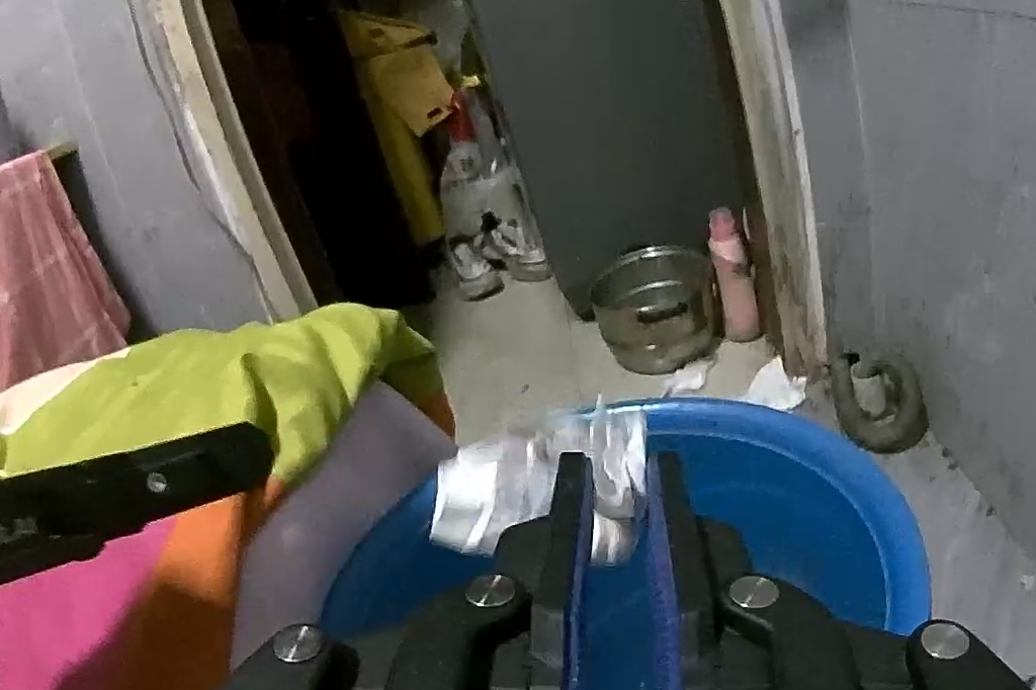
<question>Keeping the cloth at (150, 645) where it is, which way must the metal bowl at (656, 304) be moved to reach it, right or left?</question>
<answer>Left</answer>
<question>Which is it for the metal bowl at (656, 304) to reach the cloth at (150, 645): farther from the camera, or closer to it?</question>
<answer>Closer</answer>
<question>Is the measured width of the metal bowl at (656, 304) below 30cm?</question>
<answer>Yes</answer>
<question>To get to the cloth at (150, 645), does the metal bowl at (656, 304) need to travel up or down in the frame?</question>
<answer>Down</answer>
